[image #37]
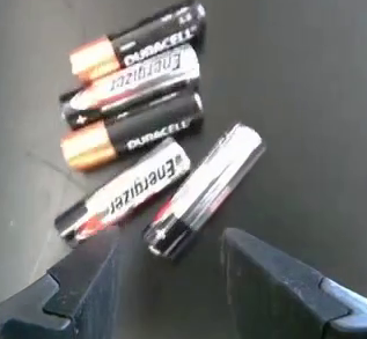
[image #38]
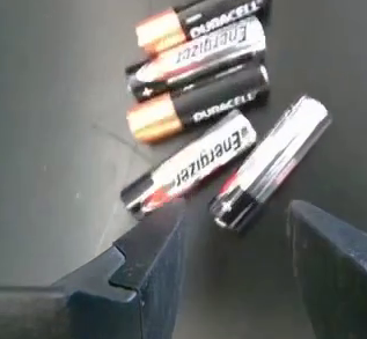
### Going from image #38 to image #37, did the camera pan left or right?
right

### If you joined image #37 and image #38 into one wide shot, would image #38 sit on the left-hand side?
yes

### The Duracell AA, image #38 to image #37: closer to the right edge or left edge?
left edge

